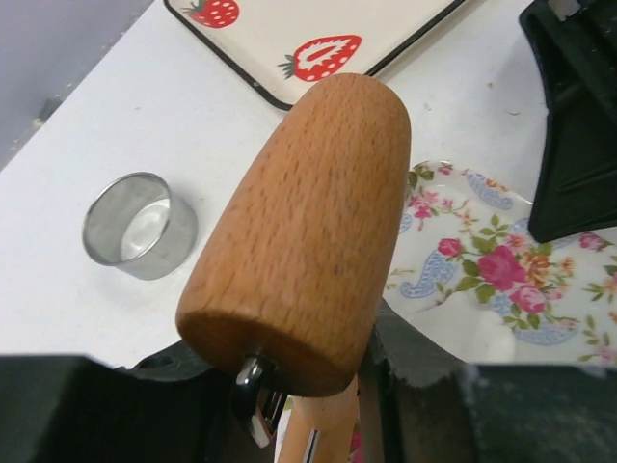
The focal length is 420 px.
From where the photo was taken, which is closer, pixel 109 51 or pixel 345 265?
pixel 345 265

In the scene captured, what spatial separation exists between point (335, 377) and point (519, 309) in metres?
0.185

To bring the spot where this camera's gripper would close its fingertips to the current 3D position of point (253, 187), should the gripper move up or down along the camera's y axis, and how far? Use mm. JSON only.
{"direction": "up", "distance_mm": 27}

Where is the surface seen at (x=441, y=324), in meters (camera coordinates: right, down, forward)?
(0.075, 0.052, 0.230)

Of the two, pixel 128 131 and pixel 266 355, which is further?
pixel 128 131

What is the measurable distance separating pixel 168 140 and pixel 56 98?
7.57 inches

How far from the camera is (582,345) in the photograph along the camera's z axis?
8.01 inches

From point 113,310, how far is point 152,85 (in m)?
0.210

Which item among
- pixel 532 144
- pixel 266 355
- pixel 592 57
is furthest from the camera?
pixel 532 144

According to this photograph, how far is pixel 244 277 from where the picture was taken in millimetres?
66

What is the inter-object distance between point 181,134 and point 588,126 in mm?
295

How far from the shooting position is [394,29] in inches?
12.91

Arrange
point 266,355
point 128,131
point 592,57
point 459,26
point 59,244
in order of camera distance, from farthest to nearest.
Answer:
point 128,131, point 59,244, point 459,26, point 592,57, point 266,355

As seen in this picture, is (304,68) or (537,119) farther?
(304,68)

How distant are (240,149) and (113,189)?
9.6 centimetres

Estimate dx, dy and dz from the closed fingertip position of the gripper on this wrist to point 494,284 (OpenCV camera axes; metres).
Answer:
(0.101, 0.011, 0.080)

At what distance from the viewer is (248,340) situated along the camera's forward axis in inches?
2.66

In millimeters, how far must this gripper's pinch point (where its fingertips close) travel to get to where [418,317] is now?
109

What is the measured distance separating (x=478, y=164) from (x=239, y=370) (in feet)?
0.761

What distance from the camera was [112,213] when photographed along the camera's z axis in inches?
12.45

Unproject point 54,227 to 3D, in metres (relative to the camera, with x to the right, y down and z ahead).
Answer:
(-0.210, -0.003, 0.358)

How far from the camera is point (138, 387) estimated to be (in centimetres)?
4.3

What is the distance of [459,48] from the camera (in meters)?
0.305

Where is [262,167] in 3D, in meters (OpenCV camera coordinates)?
(-0.009, -0.012, 0.081)

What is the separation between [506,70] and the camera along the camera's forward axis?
28.5 centimetres

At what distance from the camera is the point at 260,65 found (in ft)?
1.168

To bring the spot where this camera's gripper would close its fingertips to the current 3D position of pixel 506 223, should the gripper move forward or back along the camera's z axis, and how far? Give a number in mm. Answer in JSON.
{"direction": "forward", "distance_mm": 92}
